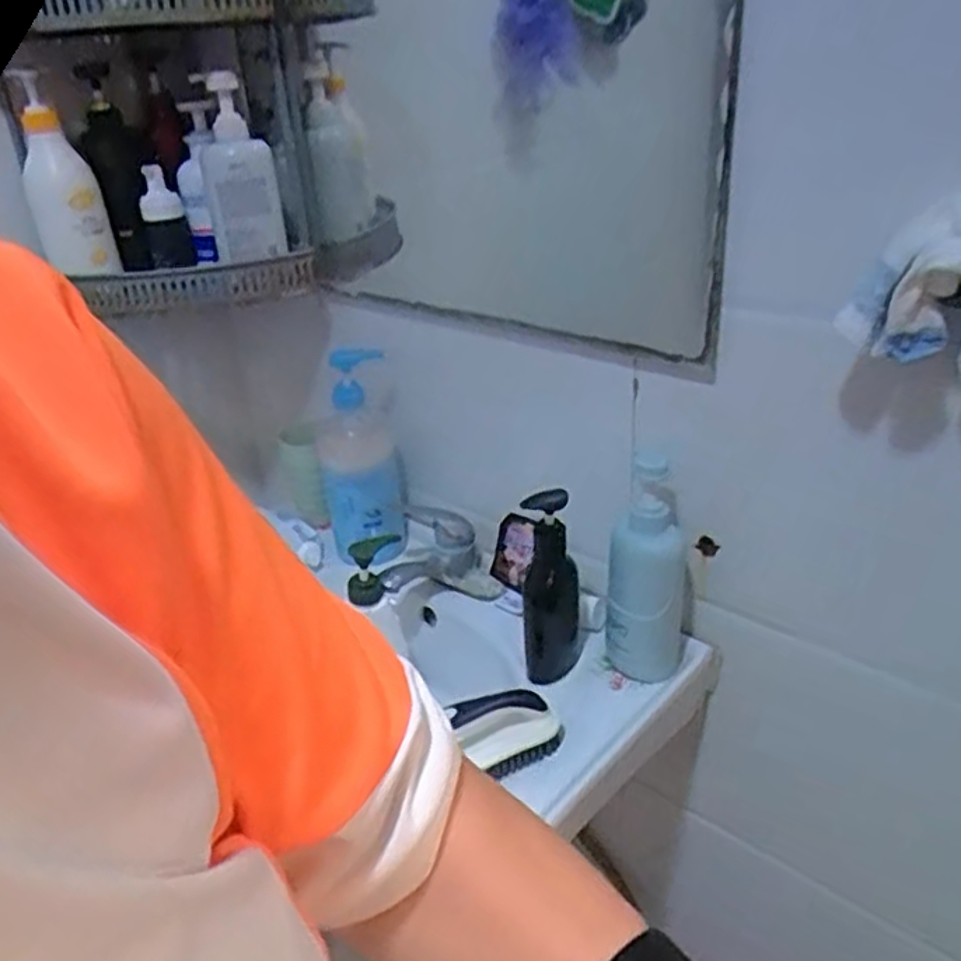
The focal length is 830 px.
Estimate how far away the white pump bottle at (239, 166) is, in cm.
92.6
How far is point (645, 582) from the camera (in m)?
0.75
